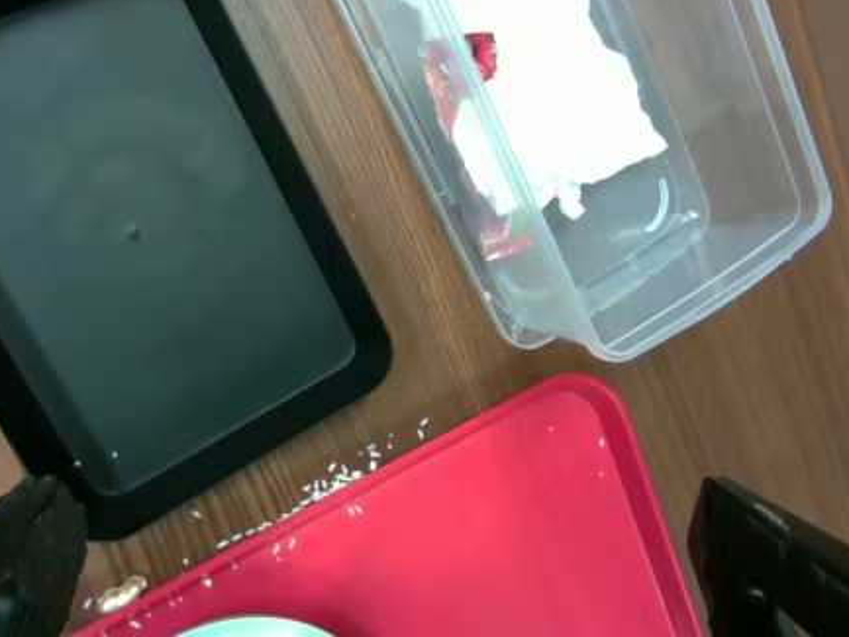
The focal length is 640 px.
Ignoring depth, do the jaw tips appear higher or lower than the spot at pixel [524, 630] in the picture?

higher

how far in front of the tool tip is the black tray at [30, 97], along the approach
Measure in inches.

10.5 in

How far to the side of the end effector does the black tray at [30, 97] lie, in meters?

0.185 m left

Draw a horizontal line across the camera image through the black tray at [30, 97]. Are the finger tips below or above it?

below

